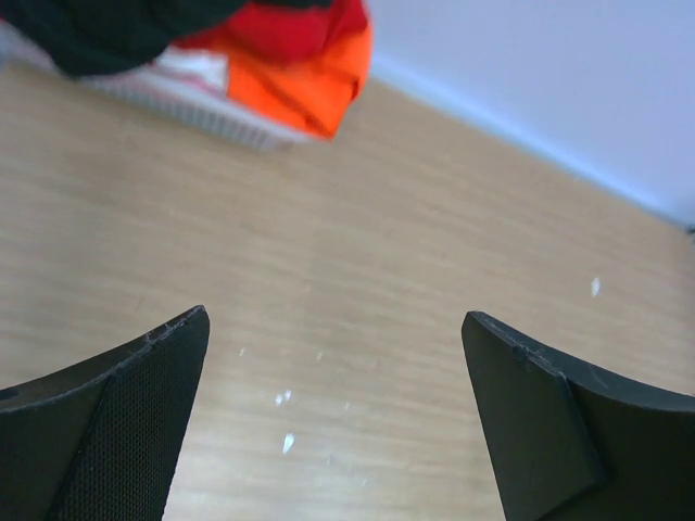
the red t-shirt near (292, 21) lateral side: left
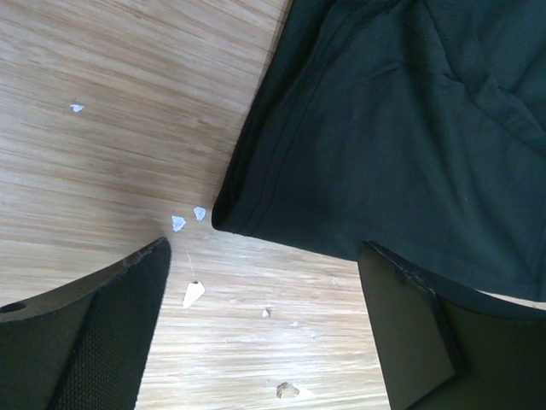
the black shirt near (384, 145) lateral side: right
